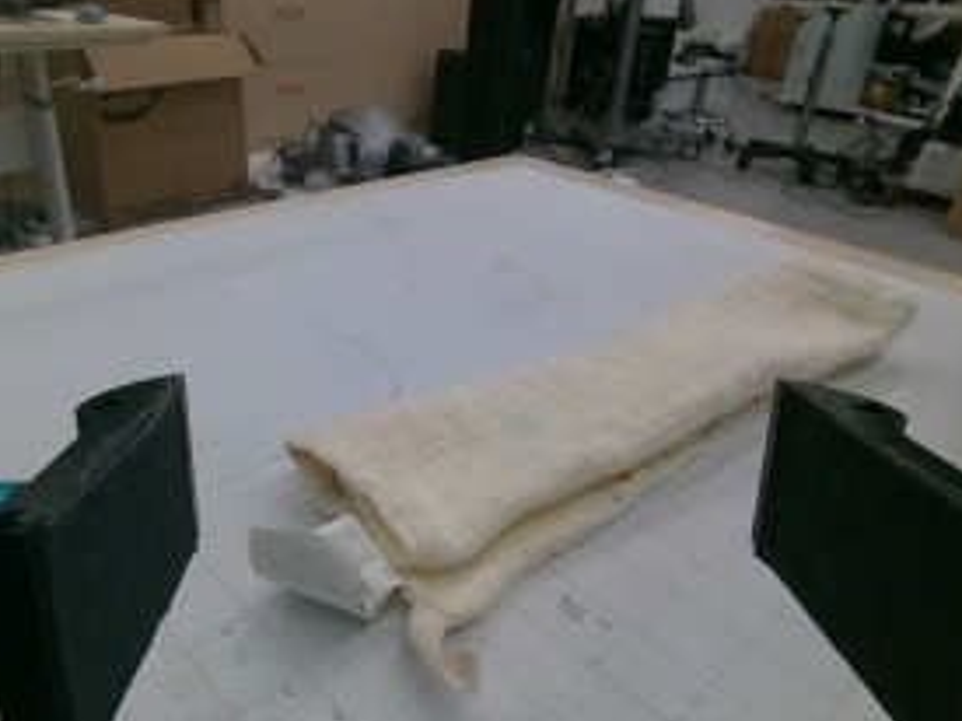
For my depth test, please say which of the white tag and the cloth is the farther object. The cloth
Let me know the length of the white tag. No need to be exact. 4 cm
